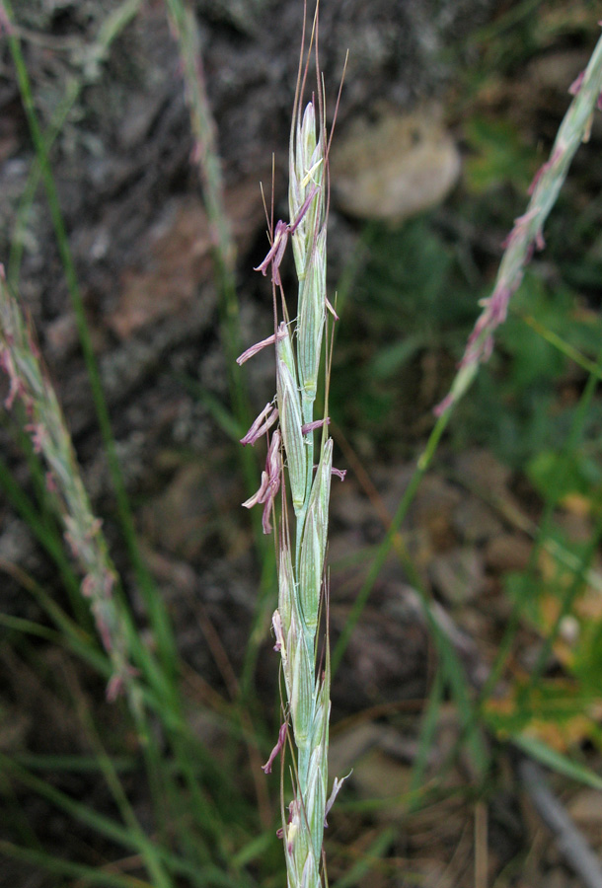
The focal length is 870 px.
Question: How long would a straight line from the pale stone at pixel (394, 165) to the flowering grass stem at pixel (298, 484) be? No need to be exact.
Answer: My estimate is 13 centimeters.

Question: Is the distance from the camera to the flowering grass stem at pixel (298, 484) smaller than the distance from the camera to the pale stone at pixel (394, 165)?
Answer: yep

Question: What distance is there between the surface at (253, 301) and the surface at (208, 500)? No need to be exact.
Answer: That's roughly 5 centimeters.

